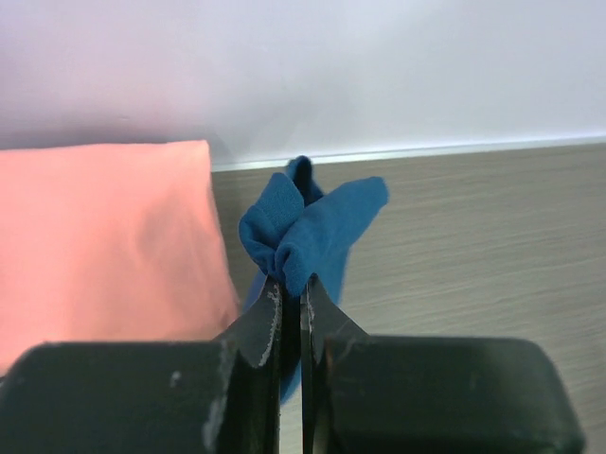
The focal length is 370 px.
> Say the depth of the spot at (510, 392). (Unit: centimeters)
about 3.1 centimeters
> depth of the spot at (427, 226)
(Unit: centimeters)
about 54.9 centimeters
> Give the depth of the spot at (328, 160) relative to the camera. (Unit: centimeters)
about 55.7 centimeters
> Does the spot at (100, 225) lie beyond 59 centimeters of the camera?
nope
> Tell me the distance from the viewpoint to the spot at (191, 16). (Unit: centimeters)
about 29.4 centimeters
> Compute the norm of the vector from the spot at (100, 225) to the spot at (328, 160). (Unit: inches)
about 12.7 inches
